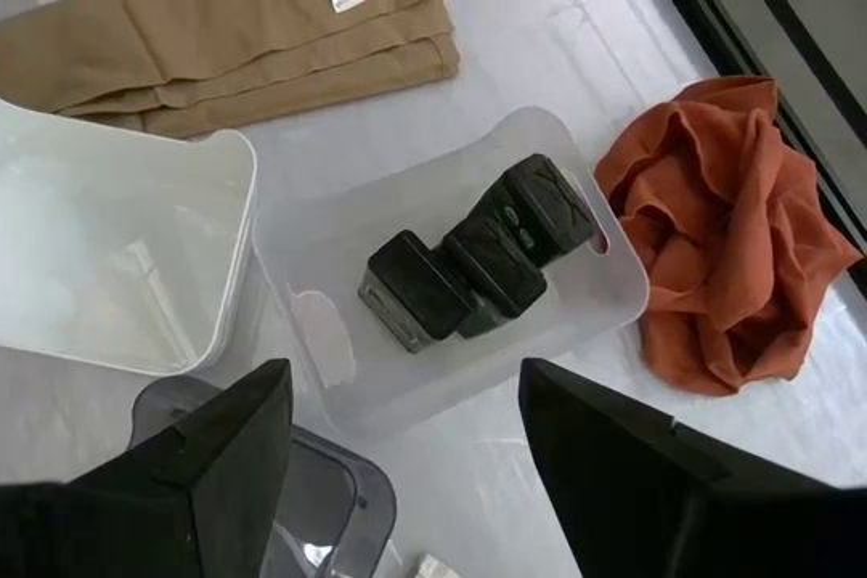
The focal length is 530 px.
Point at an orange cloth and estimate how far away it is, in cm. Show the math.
Location: (715, 225)
Edge pixels: (693, 83), (771, 378)
Span in the image = sqrt((771 - 693)^2 + (378 - 83)^2) = 305 px
True span: about 21.6 cm
Distance = focal length * true span / span in the image = 530 * 21.6 / 305 = 37.5 cm
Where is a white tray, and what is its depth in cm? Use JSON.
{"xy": [50, 225], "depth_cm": 34.4}
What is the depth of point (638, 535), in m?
0.069
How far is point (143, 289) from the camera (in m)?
0.341
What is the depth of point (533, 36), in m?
0.420
